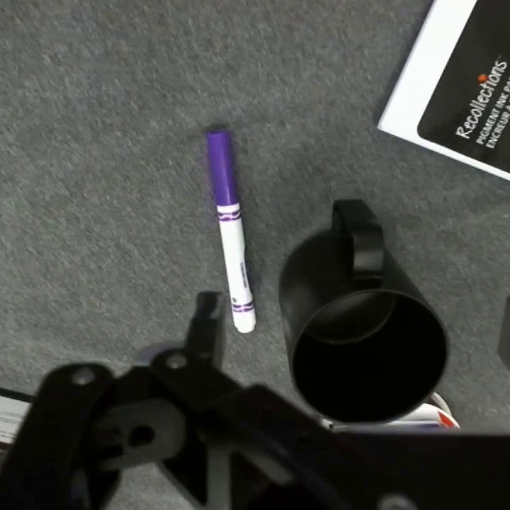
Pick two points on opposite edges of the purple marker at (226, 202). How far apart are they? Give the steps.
True size ≈ 14.3 cm
Edges: (217, 130), (245, 333)
Size in the image = √((245 − 217)² + (333 − 130)²) = 205 px
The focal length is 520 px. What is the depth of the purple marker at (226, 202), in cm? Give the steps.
Distance = focal length × true size / size in the image = 520 × 14.3 / 205 = 36.3 cm
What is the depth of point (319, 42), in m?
0.309
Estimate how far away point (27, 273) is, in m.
0.358
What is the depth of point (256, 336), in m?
0.388
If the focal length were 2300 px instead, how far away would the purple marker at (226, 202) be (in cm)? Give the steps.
Distance = focal length × true size / size in the image = 2300 × 14.3 / 205 = 160.4 cm
